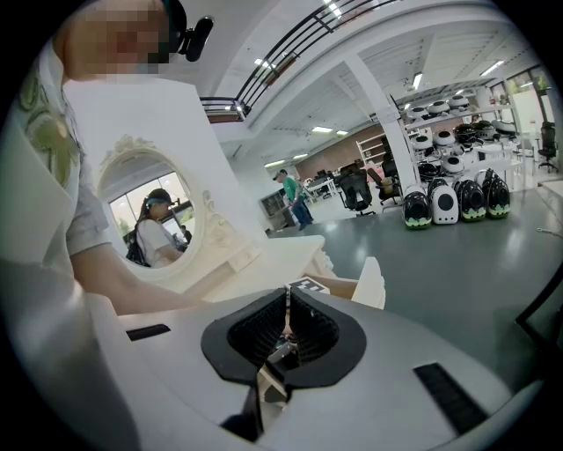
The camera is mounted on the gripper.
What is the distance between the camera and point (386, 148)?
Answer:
That's 12.4 feet.
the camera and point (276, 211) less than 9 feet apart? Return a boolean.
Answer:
false
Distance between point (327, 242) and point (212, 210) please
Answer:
5.8 feet or so.
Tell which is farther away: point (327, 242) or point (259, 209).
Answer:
Point (259, 209), by depth.
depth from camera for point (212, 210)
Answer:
Close to 2.0 feet.
